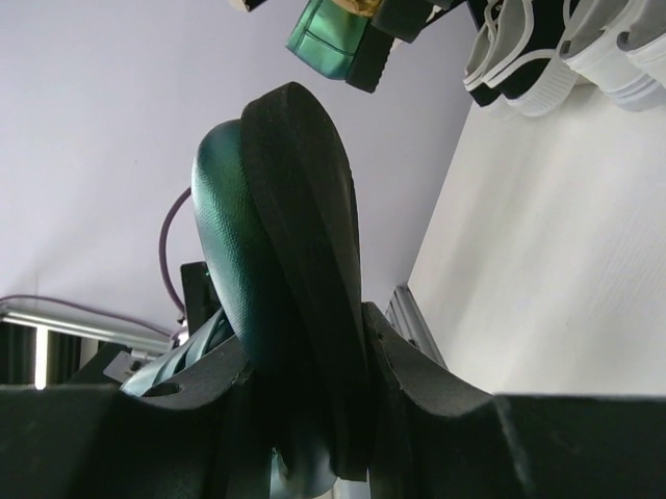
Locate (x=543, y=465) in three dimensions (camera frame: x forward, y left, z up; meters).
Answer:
(0.030, -0.016, -0.016)

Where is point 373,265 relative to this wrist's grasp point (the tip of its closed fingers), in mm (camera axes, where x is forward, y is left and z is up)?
(827, -100, -10)

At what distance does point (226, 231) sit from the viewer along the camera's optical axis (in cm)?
7.7

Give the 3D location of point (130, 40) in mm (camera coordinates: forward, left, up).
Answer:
(774, 389, 410)

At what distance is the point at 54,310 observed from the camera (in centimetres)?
99.2

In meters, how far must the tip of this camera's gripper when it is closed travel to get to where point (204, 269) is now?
0.238

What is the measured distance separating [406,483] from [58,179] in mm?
1028

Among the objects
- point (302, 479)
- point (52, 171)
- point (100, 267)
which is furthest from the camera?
point (100, 267)

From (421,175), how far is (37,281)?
93.1 centimetres

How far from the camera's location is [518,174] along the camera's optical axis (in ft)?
1.859

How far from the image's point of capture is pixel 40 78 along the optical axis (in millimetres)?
794

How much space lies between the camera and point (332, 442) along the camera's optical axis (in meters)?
0.095

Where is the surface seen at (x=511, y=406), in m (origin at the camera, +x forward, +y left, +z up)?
(0.033, -0.015, -0.013)

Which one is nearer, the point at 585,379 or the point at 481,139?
the point at 585,379

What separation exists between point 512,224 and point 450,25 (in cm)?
46.3

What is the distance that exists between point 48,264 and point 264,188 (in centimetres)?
108.8

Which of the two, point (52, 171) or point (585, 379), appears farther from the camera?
point (52, 171)

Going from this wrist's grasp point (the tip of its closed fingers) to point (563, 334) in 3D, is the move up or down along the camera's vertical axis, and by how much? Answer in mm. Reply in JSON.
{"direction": "down", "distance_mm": 63}

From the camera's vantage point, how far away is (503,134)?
25.11 inches

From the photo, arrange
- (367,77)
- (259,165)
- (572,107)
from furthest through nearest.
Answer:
(572,107) → (367,77) → (259,165)

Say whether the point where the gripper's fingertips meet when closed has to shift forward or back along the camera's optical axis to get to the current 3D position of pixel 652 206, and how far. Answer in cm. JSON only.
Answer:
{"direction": "forward", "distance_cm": 19.6}

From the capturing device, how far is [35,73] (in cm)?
79.1

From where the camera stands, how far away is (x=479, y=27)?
0.593 m

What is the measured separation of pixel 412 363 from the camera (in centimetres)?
8.8

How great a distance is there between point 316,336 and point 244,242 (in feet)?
0.080

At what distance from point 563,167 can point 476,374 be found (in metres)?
0.292
